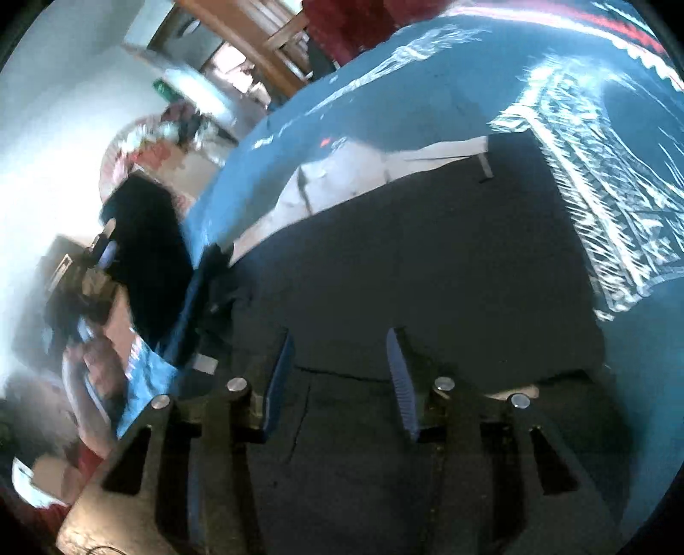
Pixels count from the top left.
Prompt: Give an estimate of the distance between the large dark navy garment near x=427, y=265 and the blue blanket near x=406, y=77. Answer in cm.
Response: I'd say 42.5 cm.

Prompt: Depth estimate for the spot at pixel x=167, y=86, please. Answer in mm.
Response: Close to 1665 mm.

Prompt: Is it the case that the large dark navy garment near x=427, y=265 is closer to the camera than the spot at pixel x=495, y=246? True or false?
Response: False.

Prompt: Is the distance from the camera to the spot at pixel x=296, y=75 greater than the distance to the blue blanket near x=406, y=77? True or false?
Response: True.

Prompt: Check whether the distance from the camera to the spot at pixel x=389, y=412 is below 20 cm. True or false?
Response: True.

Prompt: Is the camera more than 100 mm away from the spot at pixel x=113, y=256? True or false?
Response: True.

